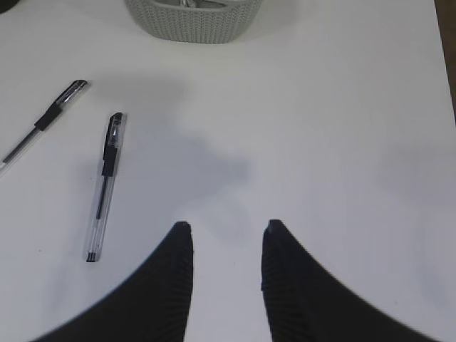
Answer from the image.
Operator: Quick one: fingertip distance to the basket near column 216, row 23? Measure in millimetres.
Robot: I estimate 276 millimetres.
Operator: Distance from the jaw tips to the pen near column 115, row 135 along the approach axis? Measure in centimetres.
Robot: About 24.1 centimetres along the axis.
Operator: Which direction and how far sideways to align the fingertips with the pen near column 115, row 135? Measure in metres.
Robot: 0.110 metres left.
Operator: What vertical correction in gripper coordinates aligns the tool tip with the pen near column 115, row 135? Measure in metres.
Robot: It's 0.055 metres down in the gripper's frame.
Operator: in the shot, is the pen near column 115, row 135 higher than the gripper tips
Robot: Yes.
